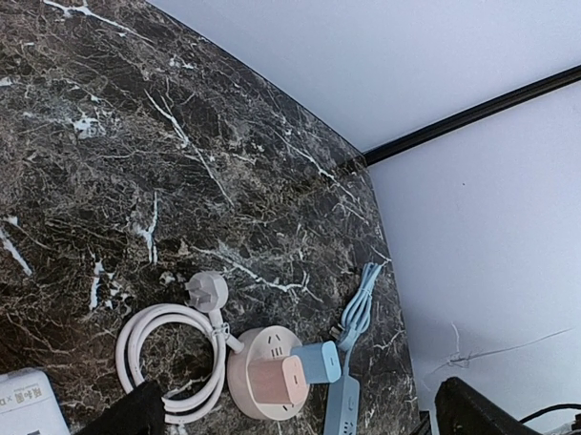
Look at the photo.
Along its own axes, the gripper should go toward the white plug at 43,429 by 13.3 centimeters to the left and 5.2 centimeters down.
